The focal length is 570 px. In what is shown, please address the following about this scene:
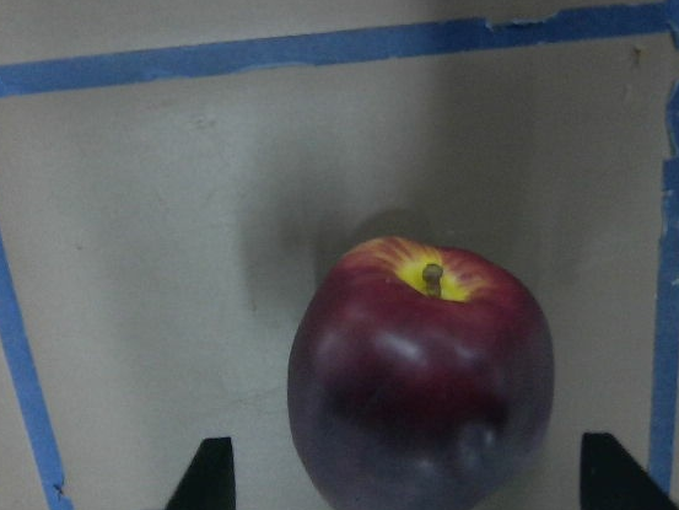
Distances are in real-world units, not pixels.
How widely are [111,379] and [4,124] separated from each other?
0.319ft

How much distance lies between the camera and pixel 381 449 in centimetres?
14.4

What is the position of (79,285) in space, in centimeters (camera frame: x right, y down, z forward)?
(-9.3, 1.1, 20.7)

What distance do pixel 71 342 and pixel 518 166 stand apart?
173 mm

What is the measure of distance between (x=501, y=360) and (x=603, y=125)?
9.3 centimetres

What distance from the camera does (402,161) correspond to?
0.629 feet

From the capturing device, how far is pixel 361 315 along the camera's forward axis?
0.490 ft

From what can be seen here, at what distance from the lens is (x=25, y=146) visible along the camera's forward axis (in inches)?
7.59

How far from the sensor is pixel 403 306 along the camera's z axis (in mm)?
149

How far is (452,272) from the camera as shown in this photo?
0.534ft

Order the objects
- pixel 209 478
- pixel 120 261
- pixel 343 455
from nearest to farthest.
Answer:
pixel 209 478, pixel 343 455, pixel 120 261

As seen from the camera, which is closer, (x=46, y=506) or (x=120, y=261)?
(x=120, y=261)

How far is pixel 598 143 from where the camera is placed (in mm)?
188

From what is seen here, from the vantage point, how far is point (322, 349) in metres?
0.152

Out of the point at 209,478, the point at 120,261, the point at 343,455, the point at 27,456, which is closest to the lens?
the point at 209,478

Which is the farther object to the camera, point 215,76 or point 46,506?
point 46,506

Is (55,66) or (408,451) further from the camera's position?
(55,66)

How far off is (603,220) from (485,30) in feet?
0.254

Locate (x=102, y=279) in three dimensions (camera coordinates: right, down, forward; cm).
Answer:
(-8.4, 0.9, 20.6)

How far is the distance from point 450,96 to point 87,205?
5.05 inches

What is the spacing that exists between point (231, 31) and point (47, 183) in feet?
0.268

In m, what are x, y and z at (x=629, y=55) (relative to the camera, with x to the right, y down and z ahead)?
(0.094, -0.065, 0.180)

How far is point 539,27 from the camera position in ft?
0.583
